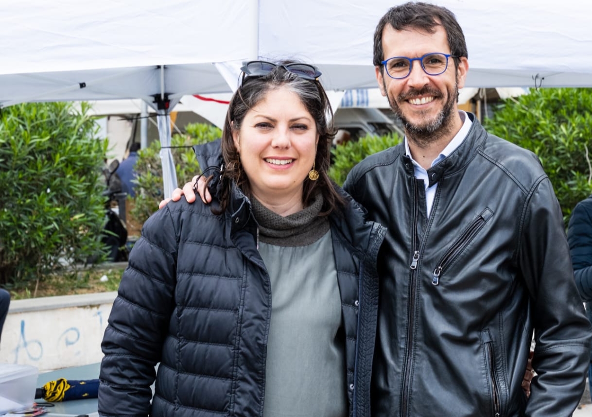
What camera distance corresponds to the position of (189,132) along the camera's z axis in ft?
28.4

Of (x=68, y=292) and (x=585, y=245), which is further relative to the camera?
(x=68, y=292)

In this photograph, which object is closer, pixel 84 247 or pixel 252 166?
pixel 252 166

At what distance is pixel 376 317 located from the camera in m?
2.05

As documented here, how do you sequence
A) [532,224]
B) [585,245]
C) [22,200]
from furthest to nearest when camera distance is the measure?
[22,200] → [585,245] → [532,224]

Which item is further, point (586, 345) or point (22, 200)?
point (22, 200)

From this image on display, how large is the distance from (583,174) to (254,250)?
199 inches

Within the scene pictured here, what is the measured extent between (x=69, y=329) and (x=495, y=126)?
4.55 meters

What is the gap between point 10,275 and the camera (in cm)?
654

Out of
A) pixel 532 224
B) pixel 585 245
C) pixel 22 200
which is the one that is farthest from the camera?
pixel 22 200

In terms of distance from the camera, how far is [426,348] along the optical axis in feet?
6.57

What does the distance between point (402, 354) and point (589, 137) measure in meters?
4.72

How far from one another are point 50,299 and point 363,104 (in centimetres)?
515

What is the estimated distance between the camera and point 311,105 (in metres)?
2.05

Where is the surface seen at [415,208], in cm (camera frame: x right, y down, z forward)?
(36, 0, 210)

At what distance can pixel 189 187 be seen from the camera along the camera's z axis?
2.07 meters

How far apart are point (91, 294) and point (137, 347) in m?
4.33

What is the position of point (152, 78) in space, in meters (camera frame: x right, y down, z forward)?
(-1.14, -1.03, 5.48)

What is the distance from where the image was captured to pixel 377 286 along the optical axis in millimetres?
2064

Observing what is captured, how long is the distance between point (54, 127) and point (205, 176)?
4959 mm

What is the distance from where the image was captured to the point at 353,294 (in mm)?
2035

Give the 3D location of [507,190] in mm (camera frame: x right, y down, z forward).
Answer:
(610, -53, 1991)

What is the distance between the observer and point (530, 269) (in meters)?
1.97
